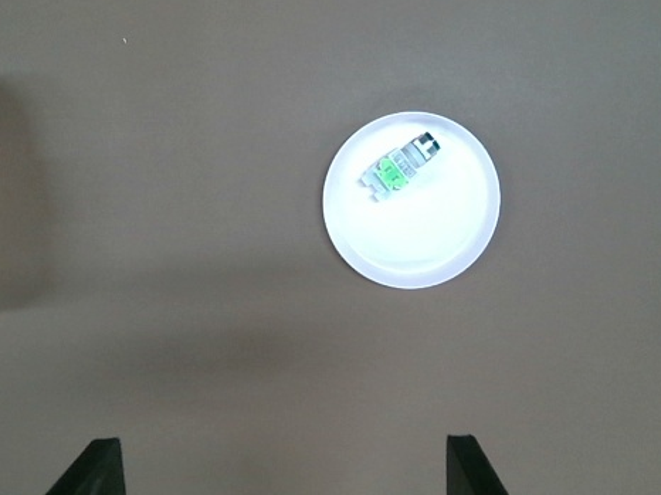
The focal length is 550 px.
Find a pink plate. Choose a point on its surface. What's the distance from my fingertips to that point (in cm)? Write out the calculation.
Where the fingertips would meet: pixel (284, 447), depth ≈ 16.4 cm
Pink plate: pixel (413, 247), depth ≈ 59.2 cm
Ahead = object depth − fingertip depth = 59.2 − 16.4 = 42.8 cm
Right of the fingertips ≈ 11.0 cm
Down from the fingertips ≈ -6.0 cm
Total distance = √(ahead² + right² + down²) = √(42.8² + 11.0² + (-6.0)²) = 44.6 cm
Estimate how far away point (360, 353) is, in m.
0.614
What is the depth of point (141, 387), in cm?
62.6
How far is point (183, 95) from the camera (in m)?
0.581
